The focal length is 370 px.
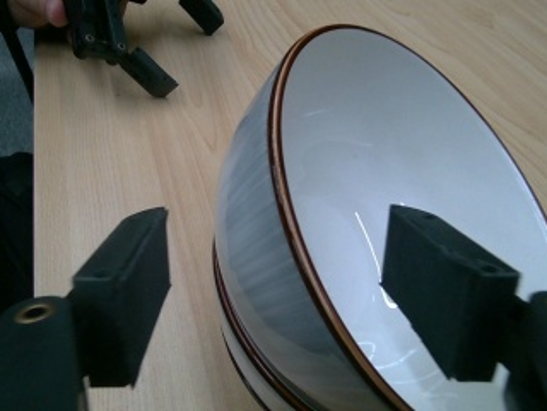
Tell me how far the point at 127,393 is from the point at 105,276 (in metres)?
0.14

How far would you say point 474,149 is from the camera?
0.15 meters

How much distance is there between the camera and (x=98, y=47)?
248mm

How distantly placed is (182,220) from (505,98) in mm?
269

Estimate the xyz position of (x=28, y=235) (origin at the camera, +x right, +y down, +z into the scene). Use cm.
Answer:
(-20.0, 2.4, 28.8)

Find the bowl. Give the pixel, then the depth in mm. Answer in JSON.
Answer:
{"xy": [397, 153], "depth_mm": 164}

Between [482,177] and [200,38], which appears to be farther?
[200,38]

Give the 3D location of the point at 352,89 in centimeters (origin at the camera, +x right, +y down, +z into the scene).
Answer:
(3.1, -4.6, 14.9)

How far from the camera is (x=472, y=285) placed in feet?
0.22

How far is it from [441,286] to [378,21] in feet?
1.15

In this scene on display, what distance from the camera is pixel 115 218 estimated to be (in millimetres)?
228

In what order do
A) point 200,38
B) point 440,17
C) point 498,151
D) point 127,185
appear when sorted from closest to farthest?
1. point 498,151
2. point 127,185
3. point 200,38
4. point 440,17

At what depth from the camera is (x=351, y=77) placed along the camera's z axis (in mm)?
145

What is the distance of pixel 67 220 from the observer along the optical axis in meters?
0.23

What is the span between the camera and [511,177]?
145 millimetres

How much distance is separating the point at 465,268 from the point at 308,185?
0.305 ft

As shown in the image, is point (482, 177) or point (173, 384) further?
point (173, 384)

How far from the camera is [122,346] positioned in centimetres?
6.7
